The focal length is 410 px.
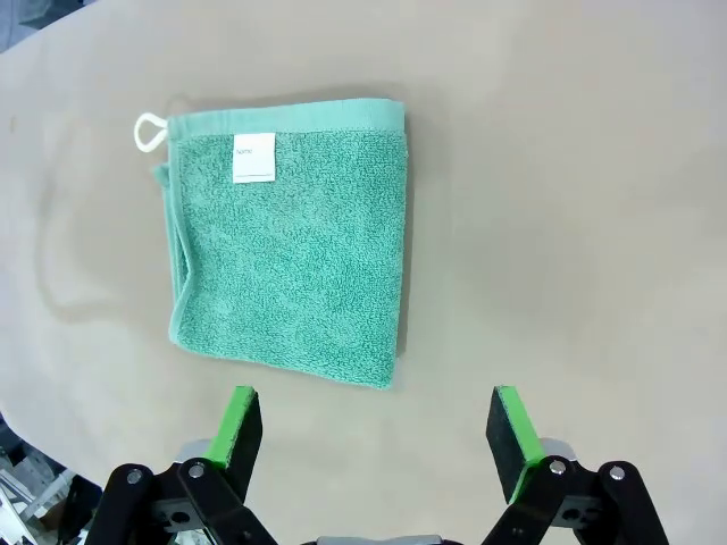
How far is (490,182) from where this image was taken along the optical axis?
9.47 inches

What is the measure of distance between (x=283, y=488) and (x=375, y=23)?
0.402 metres

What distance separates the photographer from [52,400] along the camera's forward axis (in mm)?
438

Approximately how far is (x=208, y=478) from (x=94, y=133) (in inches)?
13.36

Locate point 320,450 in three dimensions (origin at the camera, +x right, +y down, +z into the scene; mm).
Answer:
(-39, 145, 337)

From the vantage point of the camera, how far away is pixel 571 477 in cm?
9.0

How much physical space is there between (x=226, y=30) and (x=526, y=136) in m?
0.218

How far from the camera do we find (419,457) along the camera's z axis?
0.316 metres

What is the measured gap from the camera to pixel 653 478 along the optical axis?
273mm

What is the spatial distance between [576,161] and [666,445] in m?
0.249

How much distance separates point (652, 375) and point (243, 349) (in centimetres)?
30.6

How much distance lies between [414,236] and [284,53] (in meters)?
0.151

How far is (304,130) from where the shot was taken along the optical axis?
24.2 centimetres

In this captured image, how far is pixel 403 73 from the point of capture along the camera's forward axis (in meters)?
0.231

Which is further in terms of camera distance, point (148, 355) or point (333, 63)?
point (148, 355)

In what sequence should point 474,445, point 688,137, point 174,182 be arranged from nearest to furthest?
point 688,137
point 174,182
point 474,445

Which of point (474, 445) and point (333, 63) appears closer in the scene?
point (333, 63)

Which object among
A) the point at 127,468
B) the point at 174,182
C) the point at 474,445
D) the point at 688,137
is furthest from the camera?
the point at 474,445

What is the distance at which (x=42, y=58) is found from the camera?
0.284 m

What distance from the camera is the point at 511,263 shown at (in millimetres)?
253

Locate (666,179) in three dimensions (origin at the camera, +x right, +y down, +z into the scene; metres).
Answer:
(0.194, -0.067, 0.211)

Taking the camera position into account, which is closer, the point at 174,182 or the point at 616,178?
the point at 616,178

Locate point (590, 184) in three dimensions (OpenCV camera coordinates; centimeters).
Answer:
(14.0, -6.1, 22.6)
